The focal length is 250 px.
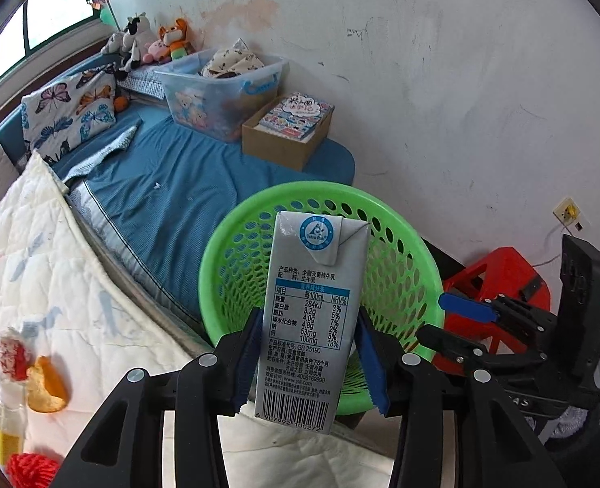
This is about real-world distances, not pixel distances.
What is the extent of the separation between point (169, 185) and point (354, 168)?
62.3 cm

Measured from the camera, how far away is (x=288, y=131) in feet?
2.344

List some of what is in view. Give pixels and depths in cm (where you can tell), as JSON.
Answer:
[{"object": "red net", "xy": [28, 473]}, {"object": "orange peel", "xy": [46, 384]}, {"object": "milk carton", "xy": [312, 319], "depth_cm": 10.0}, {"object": "red-and-white wrapper", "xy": [11, 353]}, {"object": "bed quilt", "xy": [45, 258]}, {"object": "basket", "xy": [222, 241], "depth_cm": 25.8}]

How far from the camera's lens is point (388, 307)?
0.347 m

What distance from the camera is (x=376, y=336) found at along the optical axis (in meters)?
0.091

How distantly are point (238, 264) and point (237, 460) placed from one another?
22.9 cm

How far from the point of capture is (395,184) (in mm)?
850

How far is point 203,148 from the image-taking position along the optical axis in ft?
2.446

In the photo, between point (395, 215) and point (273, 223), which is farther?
point (273, 223)

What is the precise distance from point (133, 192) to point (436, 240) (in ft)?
3.602

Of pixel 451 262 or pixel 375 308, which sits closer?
pixel 375 308

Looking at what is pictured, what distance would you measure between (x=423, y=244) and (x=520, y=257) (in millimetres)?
611

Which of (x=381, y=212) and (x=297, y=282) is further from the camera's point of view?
(x=381, y=212)

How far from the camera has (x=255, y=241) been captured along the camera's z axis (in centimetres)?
32.9

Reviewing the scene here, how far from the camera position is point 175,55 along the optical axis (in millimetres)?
800

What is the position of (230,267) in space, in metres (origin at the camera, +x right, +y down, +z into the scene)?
(-0.082, 0.027, 0.286)

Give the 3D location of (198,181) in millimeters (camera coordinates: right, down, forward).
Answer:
(-295, -182, 666)

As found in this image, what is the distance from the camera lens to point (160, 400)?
6.0cm
